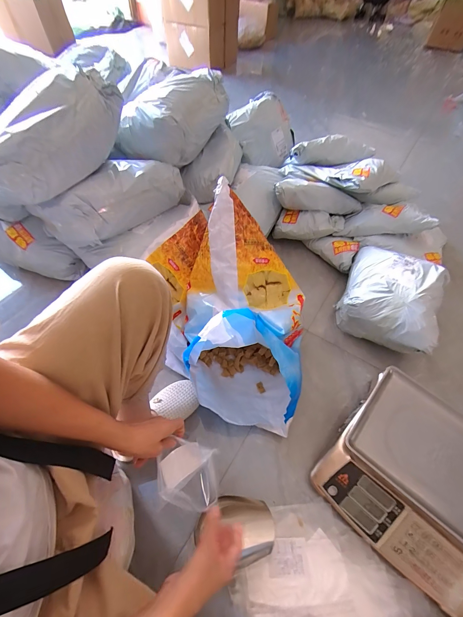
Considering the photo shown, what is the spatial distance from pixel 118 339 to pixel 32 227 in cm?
70.1

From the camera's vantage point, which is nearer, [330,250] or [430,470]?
[430,470]

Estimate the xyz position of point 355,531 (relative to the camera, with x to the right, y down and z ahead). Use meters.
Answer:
(0.254, 0.455, 0.562)

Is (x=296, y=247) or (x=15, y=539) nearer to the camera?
(x=15, y=539)

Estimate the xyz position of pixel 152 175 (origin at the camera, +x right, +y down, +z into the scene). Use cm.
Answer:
(-22.1, -37.1, 76.8)

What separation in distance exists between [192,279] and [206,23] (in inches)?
56.96

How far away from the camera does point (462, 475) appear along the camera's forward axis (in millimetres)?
557

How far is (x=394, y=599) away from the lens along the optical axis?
509 millimetres

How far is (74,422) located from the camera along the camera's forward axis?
1.182 feet

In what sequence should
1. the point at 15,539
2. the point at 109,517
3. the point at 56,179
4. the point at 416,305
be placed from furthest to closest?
the point at 416,305 > the point at 56,179 > the point at 109,517 > the point at 15,539

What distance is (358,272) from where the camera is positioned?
0.82 m

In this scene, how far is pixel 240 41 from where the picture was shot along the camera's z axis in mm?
1752

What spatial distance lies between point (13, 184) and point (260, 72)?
6.974 feet

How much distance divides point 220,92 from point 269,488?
1.08m

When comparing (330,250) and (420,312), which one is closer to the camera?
(420,312)

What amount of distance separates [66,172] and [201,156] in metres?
0.46

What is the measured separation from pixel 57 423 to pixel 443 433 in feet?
2.44

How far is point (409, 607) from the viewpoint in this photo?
0.50 metres

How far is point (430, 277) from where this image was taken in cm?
74.9

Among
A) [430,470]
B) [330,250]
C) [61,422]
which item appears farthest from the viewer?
[330,250]

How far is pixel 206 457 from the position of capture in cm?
47.9

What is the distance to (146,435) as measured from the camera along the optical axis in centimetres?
42.4

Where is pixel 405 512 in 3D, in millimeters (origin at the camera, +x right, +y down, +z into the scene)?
(342, 401, 540)
